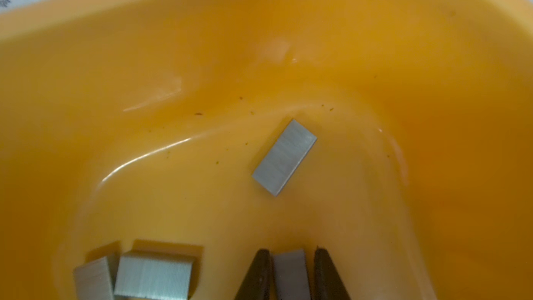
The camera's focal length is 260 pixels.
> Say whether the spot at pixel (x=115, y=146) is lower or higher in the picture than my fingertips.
higher
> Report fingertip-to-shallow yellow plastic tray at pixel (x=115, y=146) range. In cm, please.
7.7
